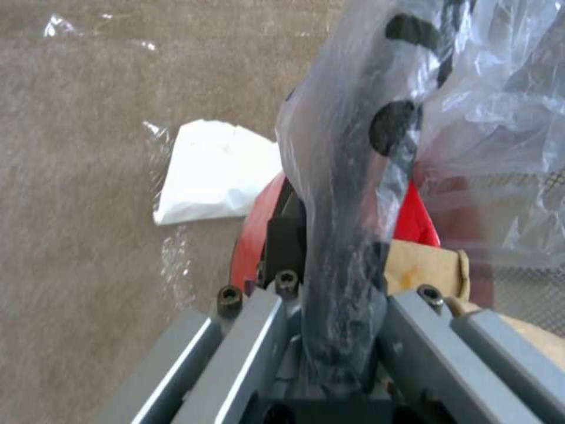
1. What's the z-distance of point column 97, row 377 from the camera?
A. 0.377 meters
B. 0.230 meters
A.
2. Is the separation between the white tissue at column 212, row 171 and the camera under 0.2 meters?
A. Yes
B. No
B.
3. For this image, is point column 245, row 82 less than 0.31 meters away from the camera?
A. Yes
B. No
B.
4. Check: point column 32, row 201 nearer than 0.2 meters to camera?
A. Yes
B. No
B.
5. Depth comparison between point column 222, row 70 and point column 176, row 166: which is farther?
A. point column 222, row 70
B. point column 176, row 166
A.
